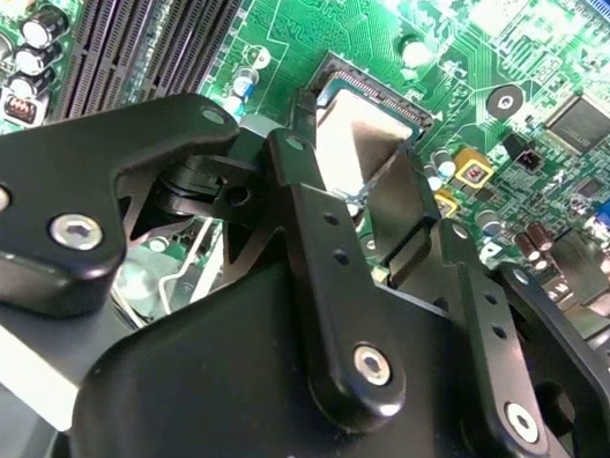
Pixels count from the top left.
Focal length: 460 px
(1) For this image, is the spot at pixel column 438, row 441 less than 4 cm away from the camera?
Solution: No.
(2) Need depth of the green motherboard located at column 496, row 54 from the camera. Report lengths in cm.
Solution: 13.8
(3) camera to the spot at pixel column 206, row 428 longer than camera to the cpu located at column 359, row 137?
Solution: No.
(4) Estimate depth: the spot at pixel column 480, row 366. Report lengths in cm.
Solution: 8.0
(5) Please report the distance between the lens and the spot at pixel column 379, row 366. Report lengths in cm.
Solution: 6.8
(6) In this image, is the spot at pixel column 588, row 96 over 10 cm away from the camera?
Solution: Yes.
